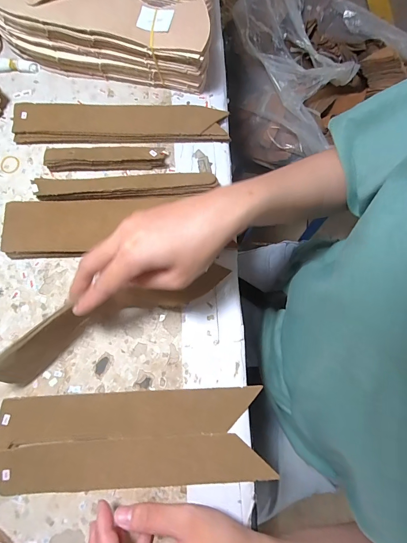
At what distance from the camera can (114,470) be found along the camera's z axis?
0.299m

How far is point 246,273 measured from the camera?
491mm

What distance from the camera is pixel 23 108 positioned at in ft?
1.164

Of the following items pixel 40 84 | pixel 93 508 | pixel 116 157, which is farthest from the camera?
pixel 40 84

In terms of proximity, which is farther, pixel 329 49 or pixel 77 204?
pixel 329 49

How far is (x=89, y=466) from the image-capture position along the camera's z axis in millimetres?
298

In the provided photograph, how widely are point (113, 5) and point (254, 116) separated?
307 millimetres

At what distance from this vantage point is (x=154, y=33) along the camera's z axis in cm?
31.5

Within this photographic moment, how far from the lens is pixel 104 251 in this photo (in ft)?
0.801

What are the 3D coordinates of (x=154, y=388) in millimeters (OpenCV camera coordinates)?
(-48, 110, 313)

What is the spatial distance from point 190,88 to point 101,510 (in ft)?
1.398

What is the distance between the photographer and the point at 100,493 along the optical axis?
0.972ft

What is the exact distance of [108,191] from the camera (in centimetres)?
33.4

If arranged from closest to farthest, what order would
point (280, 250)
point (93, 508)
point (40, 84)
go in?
point (93, 508)
point (40, 84)
point (280, 250)

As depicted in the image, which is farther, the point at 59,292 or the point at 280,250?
the point at 280,250

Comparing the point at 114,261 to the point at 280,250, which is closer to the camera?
the point at 114,261

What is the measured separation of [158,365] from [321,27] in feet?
2.317

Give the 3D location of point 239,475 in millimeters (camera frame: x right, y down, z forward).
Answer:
(32, 180, 299)

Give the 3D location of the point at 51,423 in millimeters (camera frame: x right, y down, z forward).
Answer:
(-141, 139, 305)

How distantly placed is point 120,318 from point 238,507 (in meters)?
0.197

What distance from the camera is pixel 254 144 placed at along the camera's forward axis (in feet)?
1.884

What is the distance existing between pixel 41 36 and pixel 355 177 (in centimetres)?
37.0

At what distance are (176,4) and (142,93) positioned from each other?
3.92 inches
